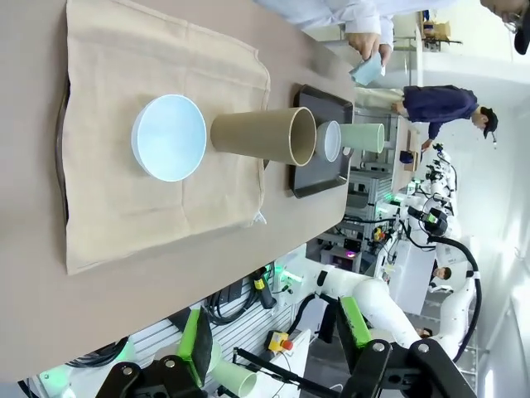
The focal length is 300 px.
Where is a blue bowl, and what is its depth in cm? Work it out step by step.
Position in the image: (170, 137)
Edges: (168, 94), (168, 182)
Apparent size = 182 − 94 = 88 px
True size ≈ 11.4 cm
Distance from the camera = focal length × true size ÷ apparent size = 300 × 11.4 ÷ 88 = 38.9 cm
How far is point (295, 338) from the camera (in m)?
1.242
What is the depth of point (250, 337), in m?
1.023
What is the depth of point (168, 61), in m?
0.386
